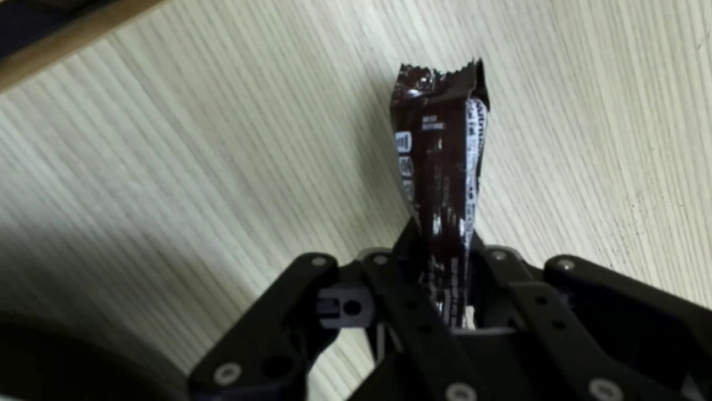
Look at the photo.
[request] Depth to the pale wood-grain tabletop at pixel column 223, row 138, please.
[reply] around 163 millimetres
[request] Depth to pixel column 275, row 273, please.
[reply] around 182 millimetres
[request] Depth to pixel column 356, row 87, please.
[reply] around 167 millimetres
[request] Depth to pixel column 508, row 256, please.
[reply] around 127 millimetres
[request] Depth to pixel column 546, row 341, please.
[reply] around 82 millimetres
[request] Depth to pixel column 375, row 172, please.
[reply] around 178 millimetres
